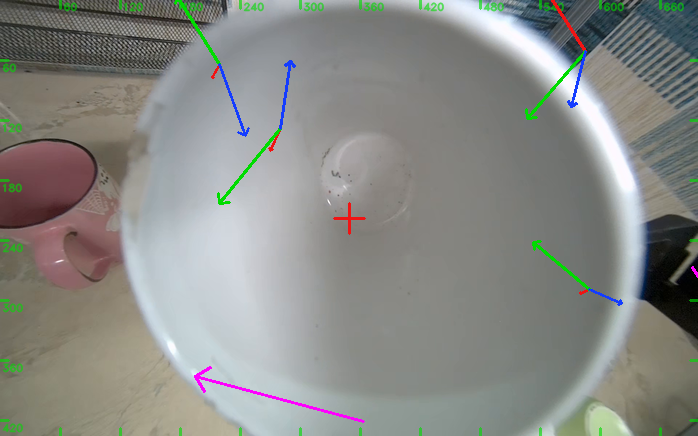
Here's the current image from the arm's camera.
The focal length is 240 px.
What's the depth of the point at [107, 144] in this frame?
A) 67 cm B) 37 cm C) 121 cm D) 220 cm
B)
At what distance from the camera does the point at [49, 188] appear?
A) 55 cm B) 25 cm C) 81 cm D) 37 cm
B)
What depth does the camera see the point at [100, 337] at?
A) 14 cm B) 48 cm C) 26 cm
C)
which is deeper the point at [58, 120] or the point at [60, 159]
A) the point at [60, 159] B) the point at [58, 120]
B)
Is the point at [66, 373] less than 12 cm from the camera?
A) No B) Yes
A)
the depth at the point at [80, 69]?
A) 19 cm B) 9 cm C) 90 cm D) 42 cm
D)
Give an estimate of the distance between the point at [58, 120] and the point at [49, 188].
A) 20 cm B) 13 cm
A)
